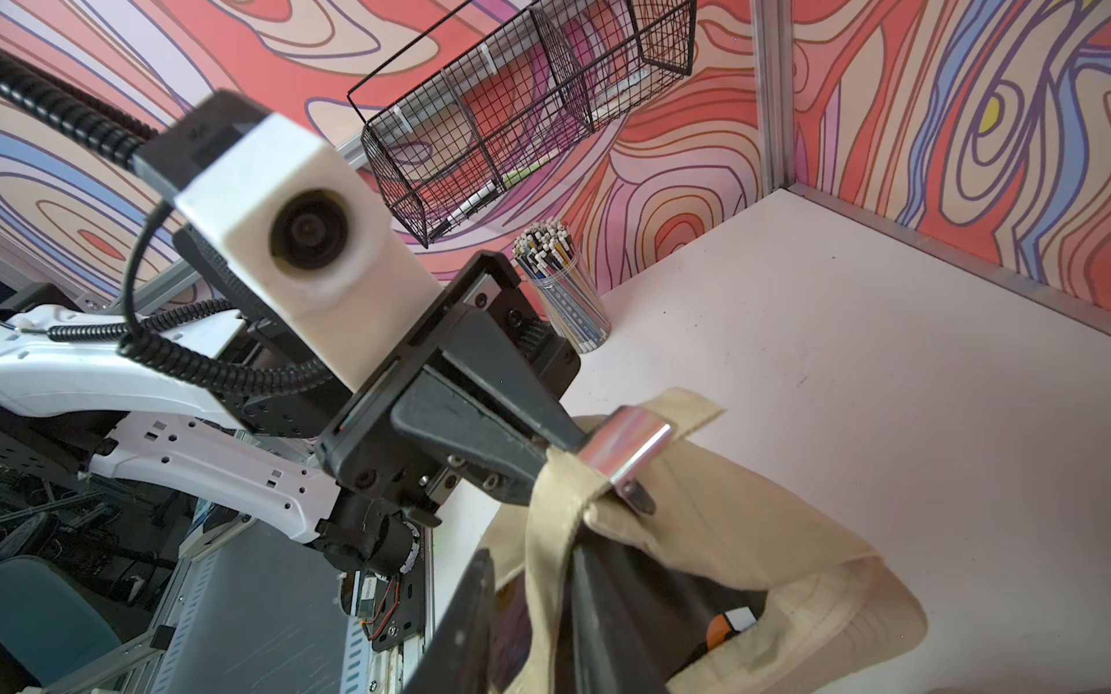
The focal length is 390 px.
Edge to edge, how wide is the silver metal buckle? Reply in plain English. -> To grasp the silver metal buckle, the gripper must open about 2 cm.
